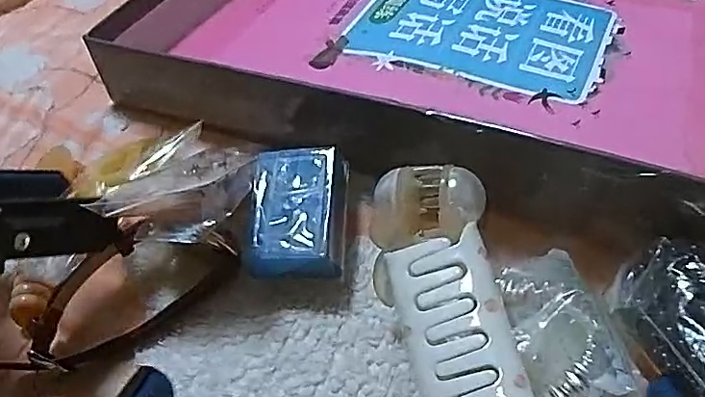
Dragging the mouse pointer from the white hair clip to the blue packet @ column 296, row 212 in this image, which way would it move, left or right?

Left.

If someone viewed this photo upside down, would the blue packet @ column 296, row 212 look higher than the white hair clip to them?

No.

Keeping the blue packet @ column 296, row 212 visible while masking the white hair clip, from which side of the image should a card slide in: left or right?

Right.

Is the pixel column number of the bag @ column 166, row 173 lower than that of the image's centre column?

Yes.

